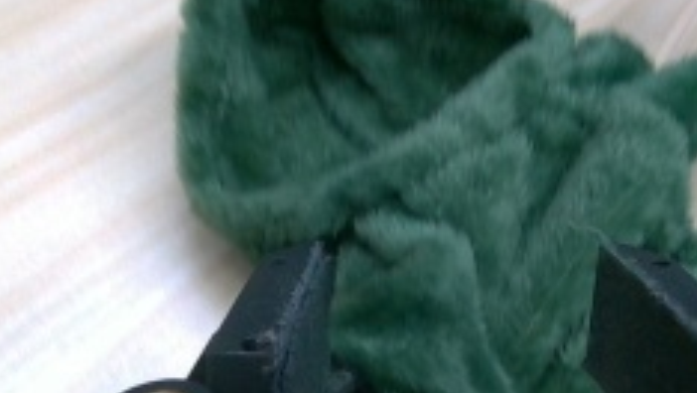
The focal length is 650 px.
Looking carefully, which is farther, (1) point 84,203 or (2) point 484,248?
(1) point 84,203

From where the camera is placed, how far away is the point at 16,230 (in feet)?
0.632

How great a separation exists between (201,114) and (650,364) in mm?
144

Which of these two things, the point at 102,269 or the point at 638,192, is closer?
the point at 638,192

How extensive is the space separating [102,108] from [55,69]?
0.024m

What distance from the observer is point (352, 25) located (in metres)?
0.219

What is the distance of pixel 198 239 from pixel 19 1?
0.393 feet

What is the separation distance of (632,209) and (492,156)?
39mm

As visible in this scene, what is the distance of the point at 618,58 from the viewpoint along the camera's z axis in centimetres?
18.8

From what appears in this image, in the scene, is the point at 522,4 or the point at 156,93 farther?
the point at 156,93

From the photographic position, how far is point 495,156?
0.165 m

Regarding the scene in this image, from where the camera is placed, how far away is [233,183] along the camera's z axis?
0.631ft

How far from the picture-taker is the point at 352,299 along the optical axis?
0.523ft

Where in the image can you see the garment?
[445,150]

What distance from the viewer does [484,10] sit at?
0.207 meters

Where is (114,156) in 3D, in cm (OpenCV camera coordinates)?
(-7.3, -1.2, 21.3)

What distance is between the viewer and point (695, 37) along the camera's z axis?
29.8 centimetres

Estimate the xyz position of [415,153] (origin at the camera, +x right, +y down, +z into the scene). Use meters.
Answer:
(0.017, -0.011, 0.166)
